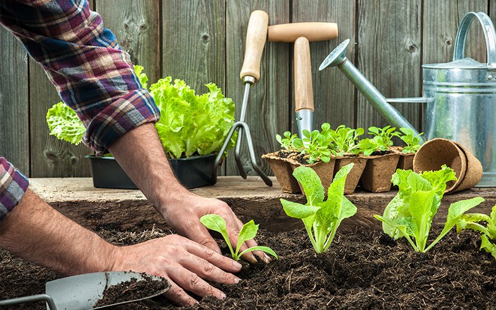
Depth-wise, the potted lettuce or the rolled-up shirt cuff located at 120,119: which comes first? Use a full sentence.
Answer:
Comparing the potted lettuce with the rolled-up shirt cuff located at 120,119, the nearer to the camera is the rolled-up shirt cuff.
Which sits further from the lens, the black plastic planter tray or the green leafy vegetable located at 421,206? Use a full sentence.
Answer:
Between the black plastic planter tray and the green leafy vegetable located at 421,206, the one that lies farther from the camera is the black plastic planter tray.
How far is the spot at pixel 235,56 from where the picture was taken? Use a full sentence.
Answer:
The depth of the spot at pixel 235,56 is 1.83 meters.
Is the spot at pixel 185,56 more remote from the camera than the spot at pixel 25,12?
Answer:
yes
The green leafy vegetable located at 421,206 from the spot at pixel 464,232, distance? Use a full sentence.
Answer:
The Euclidean distance from the green leafy vegetable located at 421,206 to the spot at pixel 464,232 measures 0.13 meters.
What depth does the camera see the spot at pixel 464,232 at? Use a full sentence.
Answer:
The photo places the spot at pixel 464,232 at a depth of 1.32 meters.
